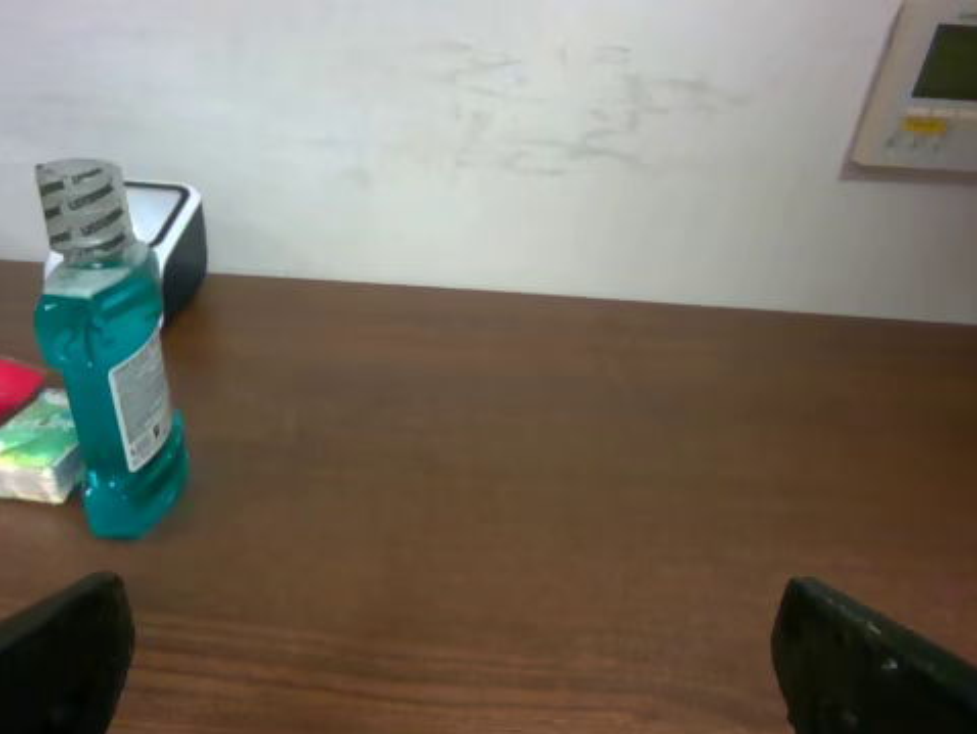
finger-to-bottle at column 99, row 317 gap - 23.6 centimeters
